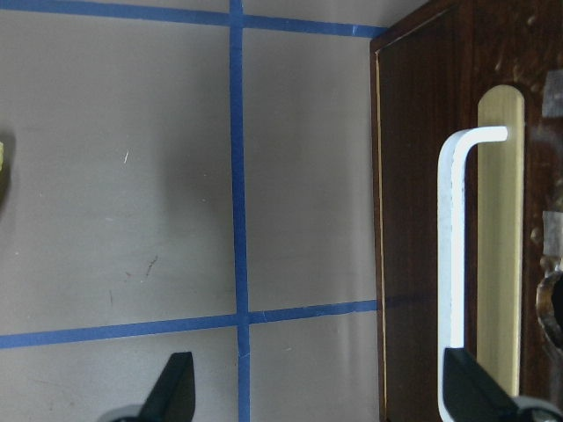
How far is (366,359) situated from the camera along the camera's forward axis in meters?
0.37

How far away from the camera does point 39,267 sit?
11.64 inches

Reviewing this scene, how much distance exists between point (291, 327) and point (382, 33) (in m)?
0.25

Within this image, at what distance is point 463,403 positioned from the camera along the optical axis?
129 millimetres

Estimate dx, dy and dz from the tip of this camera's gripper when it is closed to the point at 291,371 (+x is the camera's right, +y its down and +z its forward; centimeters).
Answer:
(-0.6, 8.1, 19.4)

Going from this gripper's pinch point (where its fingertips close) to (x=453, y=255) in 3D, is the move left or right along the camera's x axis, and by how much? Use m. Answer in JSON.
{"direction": "right", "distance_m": 0.072}

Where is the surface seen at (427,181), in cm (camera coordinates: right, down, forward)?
(9.9, -2.1, 28.0)

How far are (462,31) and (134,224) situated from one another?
25.6 cm

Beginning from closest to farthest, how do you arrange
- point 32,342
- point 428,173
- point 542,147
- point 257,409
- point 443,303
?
point 542,147 < point 443,303 < point 428,173 < point 32,342 < point 257,409

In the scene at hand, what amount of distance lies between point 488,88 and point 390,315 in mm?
204

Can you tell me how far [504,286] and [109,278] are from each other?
0.869 feet

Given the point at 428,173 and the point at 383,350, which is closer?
the point at 428,173

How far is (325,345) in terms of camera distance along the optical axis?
1.182ft

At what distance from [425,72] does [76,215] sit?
0.27 m

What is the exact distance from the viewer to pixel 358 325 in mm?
367

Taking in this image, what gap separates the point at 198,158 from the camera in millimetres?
318

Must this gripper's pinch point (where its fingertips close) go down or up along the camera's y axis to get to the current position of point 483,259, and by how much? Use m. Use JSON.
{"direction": "up", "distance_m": 0.032}

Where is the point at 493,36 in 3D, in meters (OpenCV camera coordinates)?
(0.109, -0.091, 0.211)

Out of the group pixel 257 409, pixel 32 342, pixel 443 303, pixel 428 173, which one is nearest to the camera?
pixel 443 303

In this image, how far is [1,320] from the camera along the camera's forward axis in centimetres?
29.2

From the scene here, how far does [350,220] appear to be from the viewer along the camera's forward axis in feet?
1.17

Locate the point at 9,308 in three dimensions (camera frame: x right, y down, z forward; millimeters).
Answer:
(-198, 69, 293)

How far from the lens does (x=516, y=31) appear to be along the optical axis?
19.6cm

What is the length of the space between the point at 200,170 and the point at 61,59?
4.85 inches

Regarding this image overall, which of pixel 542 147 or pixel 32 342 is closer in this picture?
pixel 542 147

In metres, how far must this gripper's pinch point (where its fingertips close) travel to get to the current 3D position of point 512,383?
0.12
